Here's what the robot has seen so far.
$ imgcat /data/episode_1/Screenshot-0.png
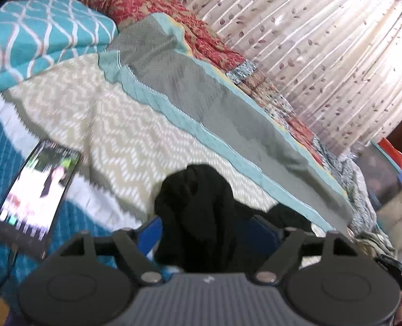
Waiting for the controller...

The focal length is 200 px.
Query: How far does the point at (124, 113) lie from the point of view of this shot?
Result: 0.382 metres
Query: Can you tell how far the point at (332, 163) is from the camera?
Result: 1.140 metres
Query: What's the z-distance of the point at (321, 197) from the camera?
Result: 0.745 metres
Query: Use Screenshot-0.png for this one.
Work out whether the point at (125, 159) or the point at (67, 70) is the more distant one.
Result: the point at (67, 70)
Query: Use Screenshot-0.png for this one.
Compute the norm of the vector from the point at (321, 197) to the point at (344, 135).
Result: 0.985 metres
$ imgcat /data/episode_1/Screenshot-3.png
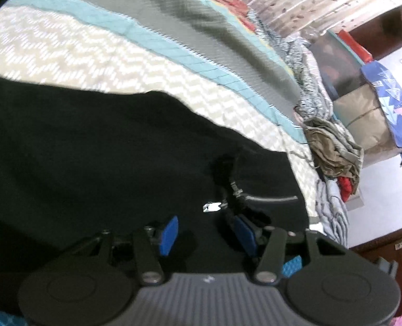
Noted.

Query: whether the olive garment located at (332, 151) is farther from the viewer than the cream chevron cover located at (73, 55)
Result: yes
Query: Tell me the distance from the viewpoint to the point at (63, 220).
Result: 0.124 metres
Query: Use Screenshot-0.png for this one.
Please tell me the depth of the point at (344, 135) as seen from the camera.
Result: 1.324 metres
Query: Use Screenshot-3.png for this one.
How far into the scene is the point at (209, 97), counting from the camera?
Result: 0.359 metres
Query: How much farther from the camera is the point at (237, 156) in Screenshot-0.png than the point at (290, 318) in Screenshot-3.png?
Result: 0.519 metres
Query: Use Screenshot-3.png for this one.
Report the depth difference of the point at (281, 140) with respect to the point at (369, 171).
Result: -0.730 metres
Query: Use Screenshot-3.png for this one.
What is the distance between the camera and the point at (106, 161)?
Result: 0.170 metres
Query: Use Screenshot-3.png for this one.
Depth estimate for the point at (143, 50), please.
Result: 0.295 metres
